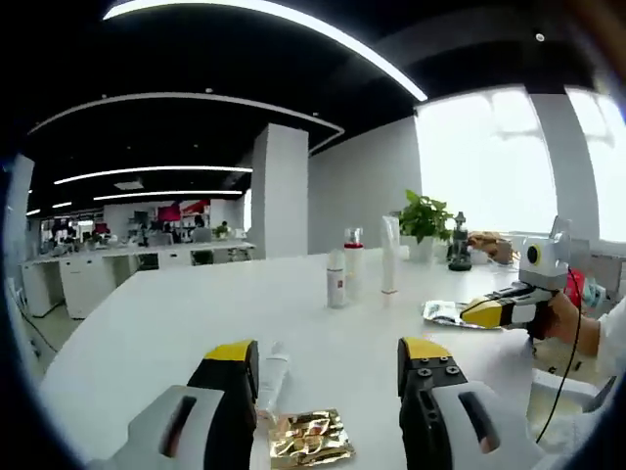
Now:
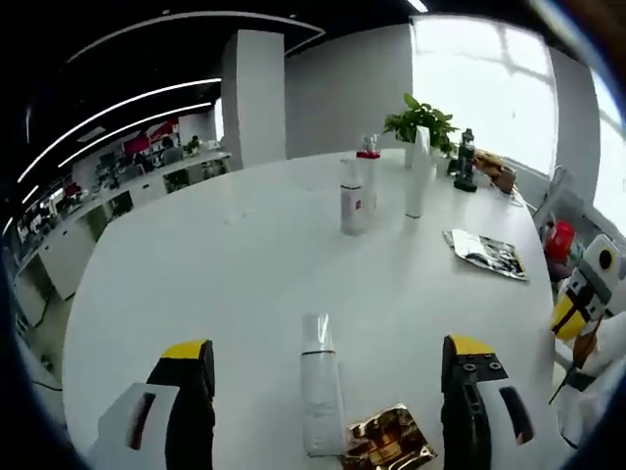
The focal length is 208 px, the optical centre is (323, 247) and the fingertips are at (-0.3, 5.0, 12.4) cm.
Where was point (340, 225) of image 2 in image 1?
[327, 302]
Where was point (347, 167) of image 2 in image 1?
[332, 253]
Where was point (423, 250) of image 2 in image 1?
[396, 318]
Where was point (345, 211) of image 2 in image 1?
[330, 290]
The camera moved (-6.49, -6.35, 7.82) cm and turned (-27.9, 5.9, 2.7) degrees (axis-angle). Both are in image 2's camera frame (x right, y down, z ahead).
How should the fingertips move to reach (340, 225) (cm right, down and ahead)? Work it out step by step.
In image 1: (327, 302)
Lens distortion: small
With the camera's turn undone = (327, 302) rotated by (27.9, -5.9, -2.7) degrees = (305, 199)
Shift in x = 305 - 340 = -35 px
Pixels from centre = 305 - 323 = -18 px
Depth = (focal length * move right - pixels from centre * move ahead) / shift = (208 * (-6.49) - (-18) * 7.82) / (-35) = (-1349.92 - (-140.76)) / (-35) = -1209.16 / (-35) = 34.5 cm
Right of the camera: about 3.0 cm
Down from the camera: about -3.7 cm
Offset = (right, down, depth) - fingertips = (3.0, -3.7, 34.5) - (-0.3, 5.0, 12.4) = (3.3, -8.7, 22.1) cm
Between the fingers? no
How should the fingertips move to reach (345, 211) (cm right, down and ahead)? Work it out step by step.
In image 1: (330, 290)
Lens distortion: small
With the camera's turn undone = (330, 290) rotated by (27.9, -5.9, -2.7) degrees = (308, 187)
Shift in x = 308 - 345 = -37 px
Pixels from centre = 308 - 323 = -15 px
Depth = (focal length * move right - pixels from centre * move ahead) / shift = (208 * (-6.49) - (-15) * 7.82) / (-37) = (-1349.92 - (-117.3)) / (-37) = -1232.62 / (-37) = 33.3 cm
Right of the camera: about 3.7 cm
Down from the camera: about -5.8 cm
Offset = (right, down, depth) - fingertips = (3.7, -5.8, 33.3) - (-0.3, 5.0, 12.4) = (4.0, -10.8, 20.9) cm
Between the fingers? no
